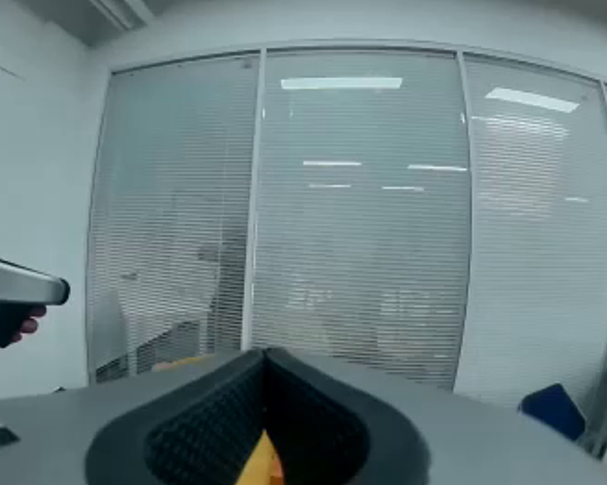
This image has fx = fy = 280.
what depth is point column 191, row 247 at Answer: Approx. 1.45 meters
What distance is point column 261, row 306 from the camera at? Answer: Approx. 1.42 meters
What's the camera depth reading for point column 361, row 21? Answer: Approx. 1.34 meters
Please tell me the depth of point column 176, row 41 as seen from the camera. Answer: Approx. 1.43 meters
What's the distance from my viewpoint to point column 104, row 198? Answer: Approx. 1.49 meters
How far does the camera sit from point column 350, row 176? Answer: Approx. 1.37 meters
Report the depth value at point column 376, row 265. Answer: Approx. 1.37 meters
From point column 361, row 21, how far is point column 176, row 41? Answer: Approx. 1.17 meters
